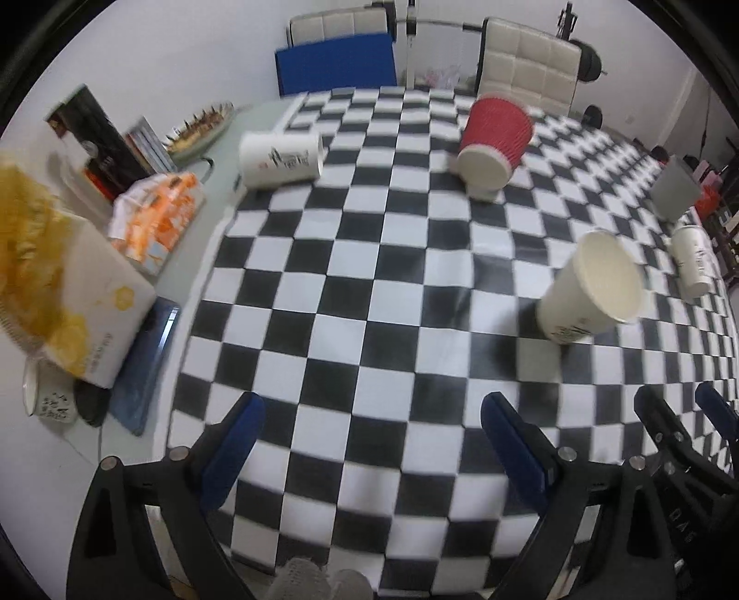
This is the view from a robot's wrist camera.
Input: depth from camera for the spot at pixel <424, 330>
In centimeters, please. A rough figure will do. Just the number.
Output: 23
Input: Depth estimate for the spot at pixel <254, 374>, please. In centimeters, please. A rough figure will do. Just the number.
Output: 23
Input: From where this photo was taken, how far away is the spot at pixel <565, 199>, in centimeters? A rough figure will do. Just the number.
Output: 29
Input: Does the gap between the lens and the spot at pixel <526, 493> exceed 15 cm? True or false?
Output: false
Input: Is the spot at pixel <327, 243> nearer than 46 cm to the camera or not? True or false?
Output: true
